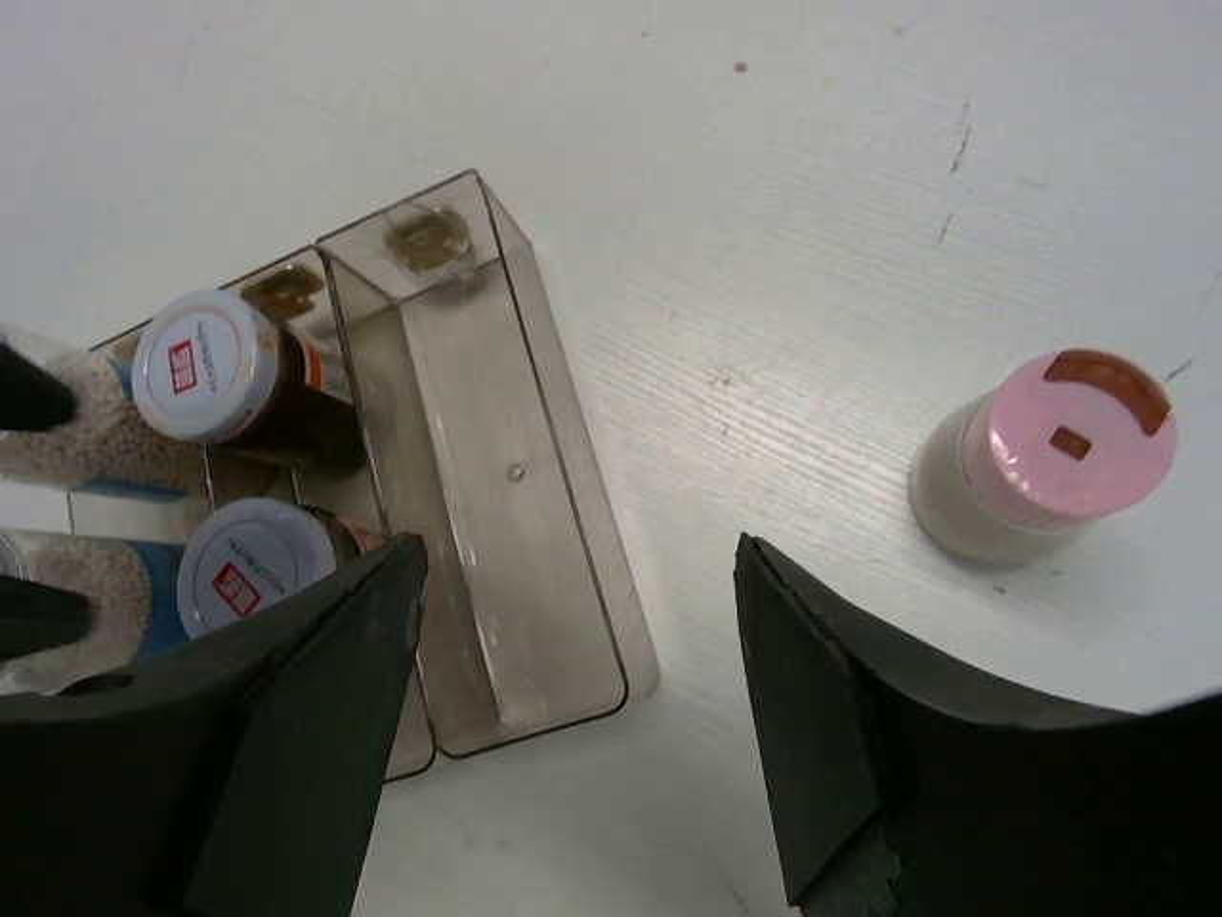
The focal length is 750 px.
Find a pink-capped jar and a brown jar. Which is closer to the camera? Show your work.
Pink-capped jar: pixel (1058, 449), depth ≈ 20.0 cm
Brown jar: pixel (222, 377), depth ≈ 28.6 cm
Depths: 20.0 < 28.6
Answer: pink-capped jar
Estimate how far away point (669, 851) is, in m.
0.309
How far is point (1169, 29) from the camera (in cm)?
31.3
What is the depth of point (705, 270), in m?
0.348
